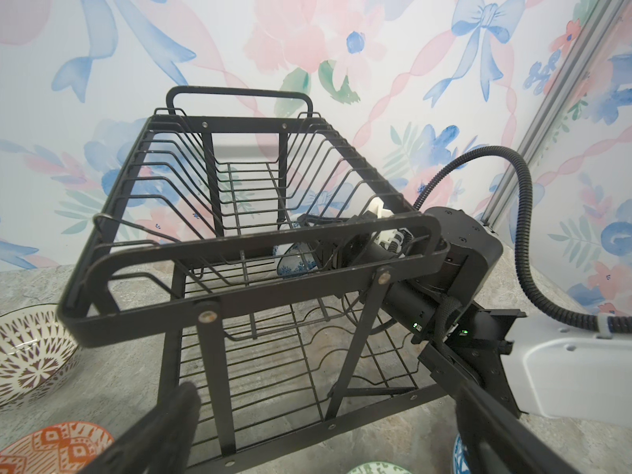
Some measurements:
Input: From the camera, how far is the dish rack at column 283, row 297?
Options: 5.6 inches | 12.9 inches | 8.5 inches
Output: 5.6 inches
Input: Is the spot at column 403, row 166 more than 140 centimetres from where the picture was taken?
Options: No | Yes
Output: No
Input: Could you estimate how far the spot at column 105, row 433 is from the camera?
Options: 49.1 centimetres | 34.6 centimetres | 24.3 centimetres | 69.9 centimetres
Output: 24.3 centimetres
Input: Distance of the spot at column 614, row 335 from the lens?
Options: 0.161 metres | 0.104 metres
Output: 0.161 metres
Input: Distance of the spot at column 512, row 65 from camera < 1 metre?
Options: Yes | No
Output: Yes
